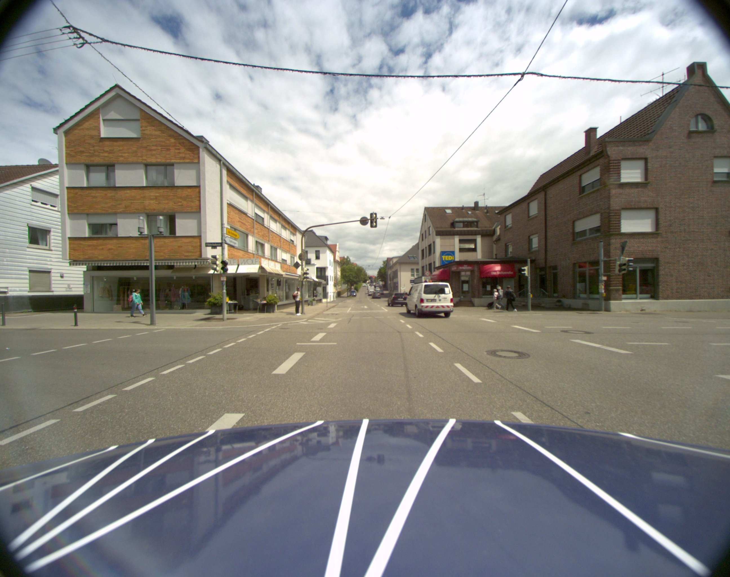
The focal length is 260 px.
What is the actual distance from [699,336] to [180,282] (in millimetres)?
30640

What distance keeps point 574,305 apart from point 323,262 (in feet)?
116

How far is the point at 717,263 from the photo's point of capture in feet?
49.0

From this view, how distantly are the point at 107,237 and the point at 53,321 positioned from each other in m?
4.93

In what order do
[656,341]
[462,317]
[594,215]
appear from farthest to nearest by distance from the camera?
[594,215] → [462,317] → [656,341]

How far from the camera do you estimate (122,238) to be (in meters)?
14.3

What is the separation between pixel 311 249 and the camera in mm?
44886

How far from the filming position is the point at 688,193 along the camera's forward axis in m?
15.0

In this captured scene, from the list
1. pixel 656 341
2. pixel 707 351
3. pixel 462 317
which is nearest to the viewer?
pixel 707 351

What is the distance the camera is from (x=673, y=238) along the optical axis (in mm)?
14994

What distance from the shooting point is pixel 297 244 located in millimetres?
33593

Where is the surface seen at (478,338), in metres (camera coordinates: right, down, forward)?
(3.63, 1.52, 8.32)

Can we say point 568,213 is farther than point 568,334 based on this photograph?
Yes

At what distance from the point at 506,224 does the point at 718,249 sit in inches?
542

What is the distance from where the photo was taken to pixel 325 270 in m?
46.5

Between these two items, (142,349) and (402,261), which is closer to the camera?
(142,349)

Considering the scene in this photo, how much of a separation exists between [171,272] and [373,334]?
13.2 meters

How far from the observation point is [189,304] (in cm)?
1706

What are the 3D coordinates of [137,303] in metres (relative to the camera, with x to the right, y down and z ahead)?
(-12.06, 0.61, 13.49)

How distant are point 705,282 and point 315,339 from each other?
22.6 m

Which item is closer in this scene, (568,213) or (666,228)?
(666,228)

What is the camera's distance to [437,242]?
37.4 meters

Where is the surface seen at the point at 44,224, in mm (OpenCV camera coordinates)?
(-21308, -4407, 16993)
